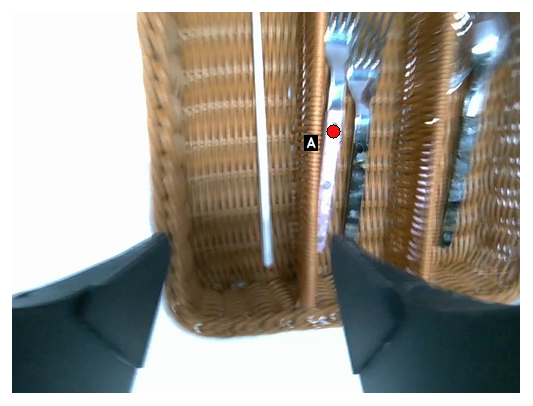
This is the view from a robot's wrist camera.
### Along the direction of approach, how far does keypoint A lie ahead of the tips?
about 0.115 meters

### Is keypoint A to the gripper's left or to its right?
right

